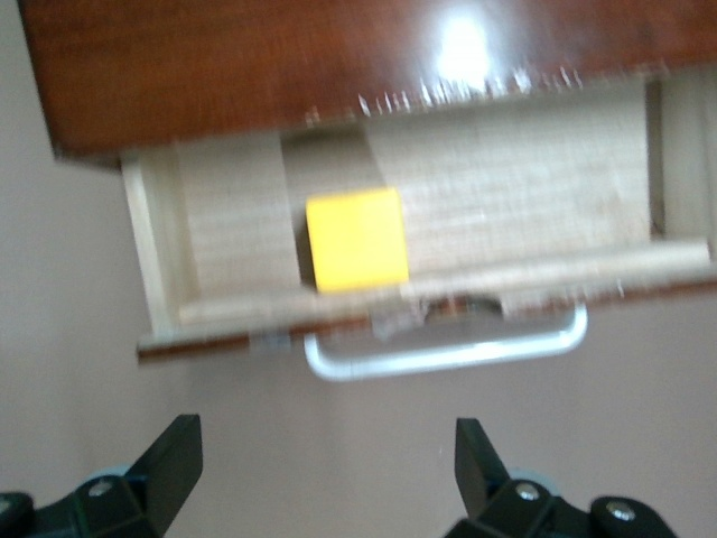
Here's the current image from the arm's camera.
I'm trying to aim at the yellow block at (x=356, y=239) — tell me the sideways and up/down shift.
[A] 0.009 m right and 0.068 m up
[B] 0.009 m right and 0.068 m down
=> A
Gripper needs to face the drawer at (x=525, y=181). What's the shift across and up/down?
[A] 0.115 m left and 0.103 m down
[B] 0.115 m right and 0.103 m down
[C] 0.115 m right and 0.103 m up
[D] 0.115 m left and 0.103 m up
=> C
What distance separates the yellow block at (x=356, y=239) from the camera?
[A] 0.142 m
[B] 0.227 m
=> B
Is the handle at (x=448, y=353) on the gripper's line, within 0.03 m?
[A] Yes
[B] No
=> B
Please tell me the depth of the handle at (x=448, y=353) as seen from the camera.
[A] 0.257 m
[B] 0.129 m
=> A
